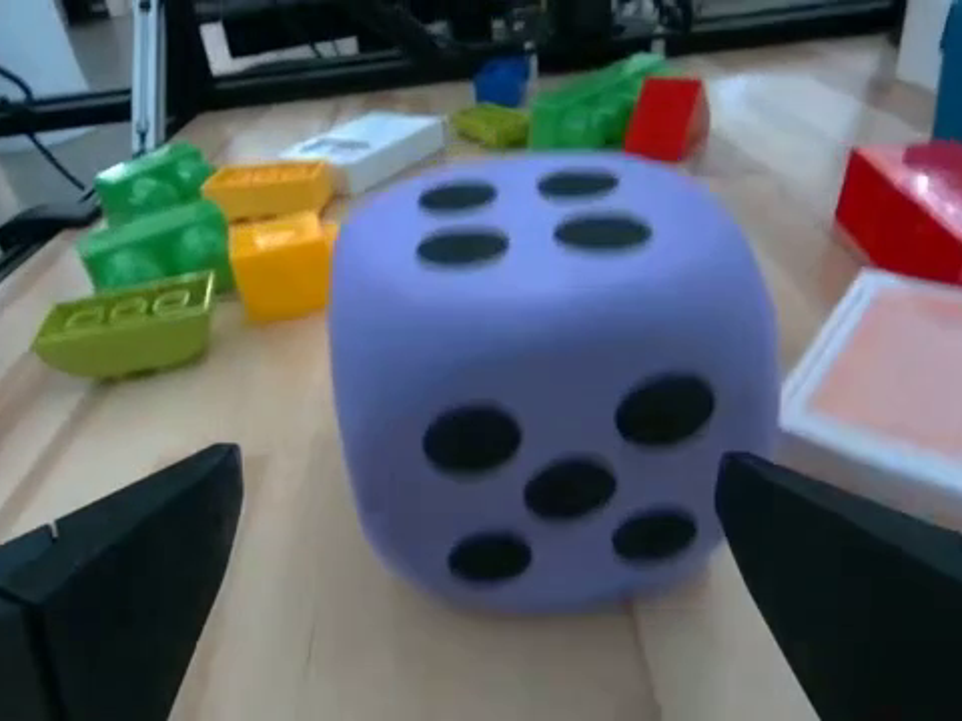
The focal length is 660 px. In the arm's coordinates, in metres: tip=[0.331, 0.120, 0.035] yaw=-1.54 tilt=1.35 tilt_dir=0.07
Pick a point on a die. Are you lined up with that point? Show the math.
Die: at (552, 327)
Going straight down, the gripper lands at: (507, 658)
Error right in the picture ≈ 0.013 m
Error up in the picture ≈ 0.010 m
Picture right, in the arm's axes = (cos(yaw), sin(yaw)) = (cos(-1.54), sin(-1.54)) = (0.031, -1.000)
Picture up, in the arm's axes = (-sin(yaw), cos(yaw)) = (1.000, 0.031)
Move = error right × picture right + error up × picture up = 0.013 × (0.031, -1.000) + 0.010 × (1.000, 0.031) = (0.010, -0.013) m
New position = tip + move = (0.331, 0.120) + (0.010, -0.013) = (0.341, 0.107) m
Distance to move = √(0.010² + (-0.013)²) = 0.016 m
Lined up (within 0.02 m)? 0.016 < 0.02, so yes
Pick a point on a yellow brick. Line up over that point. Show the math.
Yellow brick: at (281, 249)
Going straight down, the gripper lands at: (507, 658)
Error right in the picture ≈ -0.069 m
Error up in the picture ≈ 0.154 m
Picture right, in the arm's axes = (cos(yaw), sin(yaw)) = (cos(-1.54), sin(-1.54)) = (0.031, -1.000)
Picture up, in the arm's axes = (-sin(yaw), cos(yaw)) = (1.000, 0.031)
Move = error right × picture right + error up × picture up = -0.069 × (0.031, -1.000) + 0.154 × (1.000, 0.031) = (0.152, 0.074) m
New position = tip + move = (0.331, 0.120) + (0.152, 0.074) = (0.483, 0.194) m
Distance to move = √(0.152² + 0.074²) = 0.169 m
Lined up before moving (within 0.02 m)? 0.169 ≥ 0.02, so no
